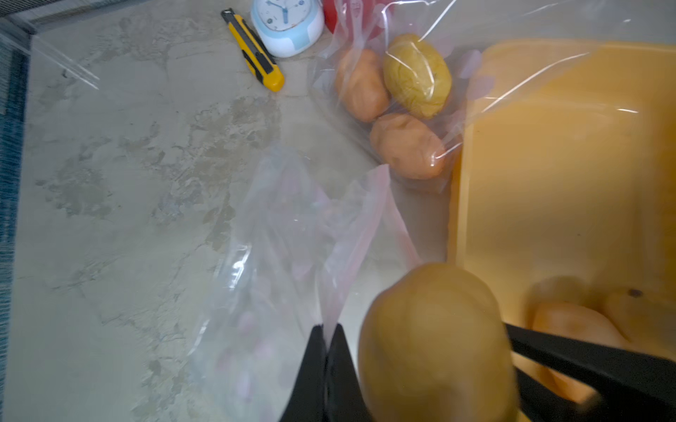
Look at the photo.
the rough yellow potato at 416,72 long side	84 millimetres
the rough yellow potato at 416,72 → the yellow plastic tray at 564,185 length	228 millimetres
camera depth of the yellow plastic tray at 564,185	285 millimetres
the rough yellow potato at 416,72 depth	239 millimetres
